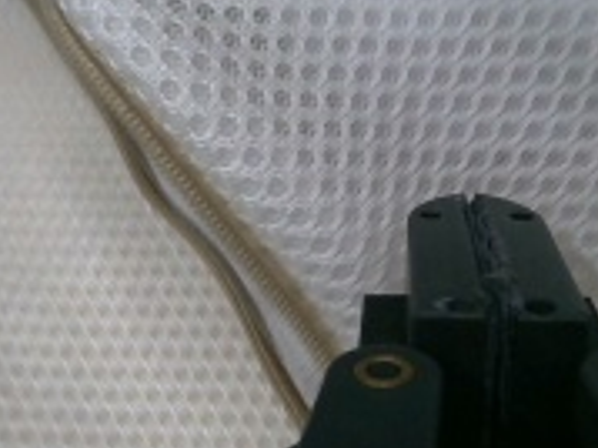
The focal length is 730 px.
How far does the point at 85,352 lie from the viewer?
15.2 centimetres

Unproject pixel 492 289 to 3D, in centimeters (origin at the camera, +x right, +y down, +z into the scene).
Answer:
(2.2, 0.7, 8.1)

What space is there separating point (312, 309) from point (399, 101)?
0.127 ft

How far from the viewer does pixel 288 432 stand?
13.7cm

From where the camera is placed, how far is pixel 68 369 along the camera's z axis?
0.497ft

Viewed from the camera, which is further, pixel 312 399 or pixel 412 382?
pixel 312 399

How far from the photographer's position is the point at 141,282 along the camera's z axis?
0.15m

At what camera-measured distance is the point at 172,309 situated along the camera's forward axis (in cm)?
15.2

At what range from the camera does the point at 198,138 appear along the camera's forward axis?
5.37 inches

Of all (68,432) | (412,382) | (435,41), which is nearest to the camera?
(412,382)

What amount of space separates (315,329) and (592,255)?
0.05 m

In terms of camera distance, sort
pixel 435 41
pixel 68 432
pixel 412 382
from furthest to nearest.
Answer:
pixel 68 432, pixel 435 41, pixel 412 382

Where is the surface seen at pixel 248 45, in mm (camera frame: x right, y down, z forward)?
(-9, -32, 133)

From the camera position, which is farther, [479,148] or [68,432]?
[68,432]

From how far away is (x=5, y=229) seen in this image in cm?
16.6

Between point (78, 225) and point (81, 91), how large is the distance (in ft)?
0.11

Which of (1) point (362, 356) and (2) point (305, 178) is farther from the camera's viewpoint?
(2) point (305, 178)

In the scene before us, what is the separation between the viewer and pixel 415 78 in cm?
12.4

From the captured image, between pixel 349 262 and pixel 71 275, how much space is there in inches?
2.58

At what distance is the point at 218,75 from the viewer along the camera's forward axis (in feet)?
0.44

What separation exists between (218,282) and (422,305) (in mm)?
80

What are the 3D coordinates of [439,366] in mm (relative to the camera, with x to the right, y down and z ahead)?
(14, 14, 70)

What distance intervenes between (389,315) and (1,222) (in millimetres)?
110
